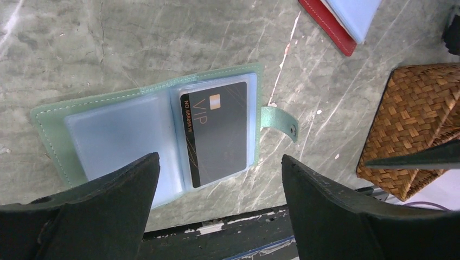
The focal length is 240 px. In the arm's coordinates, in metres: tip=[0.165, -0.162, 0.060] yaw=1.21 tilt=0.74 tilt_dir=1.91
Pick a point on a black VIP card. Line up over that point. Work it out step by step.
Black VIP card: pixel (215, 106)
Spot straight below the gripper: (193, 136)
Gap right in the image ≈ 0.019 m
Gap up in the image ≈ 0.021 m
Image right, in the arm's axes = (cos(yaw), sin(yaw)) = (cos(1.21), sin(1.21)) = (0.353, 0.936)
Image up, in the arm's axes = (-sin(yaw), cos(yaw)) = (-0.936, 0.353)
Move = gap right × image right + gap up × image up = 0.019 × (0.353, 0.936) + 0.021 × (-0.936, 0.353) = (-0.013, 0.025) m
Target = tip + move = (0.165, -0.162) + (-0.013, 0.025) = (0.152, -0.137) m
Length of the move = √((-0.013)² + 0.025²) = 0.028 m
Lined up before moving (within 0.02 m)? 0.028 ≥ 0.02, so no
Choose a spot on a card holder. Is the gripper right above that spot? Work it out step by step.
Card holder: pixel (193, 117)
Spot straight below the gripper: (193, 136)
Gap right in the image ≈ 0.002 m
Gap up in the image ≈ 0.016 m
Image right, in the arm's axes = (cos(yaw), sin(yaw)) = (cos(1.21), sin(1.21)) = (0.353, 0.936)
Image up, in the arm's axes = (-sin(yaw), cos(yaw)) = (-0.936, 0.353)
Move = gap right × image right + gap up × image up = 0.002 × (0.353, 0.936) + 0.016 × (-0.936, 0.353) = (-0.014, 0.008) m
Target = tip + move = (0.165, -0.162) + (-0.014, 0.008) = (0.151, -0.154) m
Length of the move = √((-0.014)² + 0.008²) = 0.016 m
Lined up (within 0.02 m)? 0.016 < 0.02, so yes
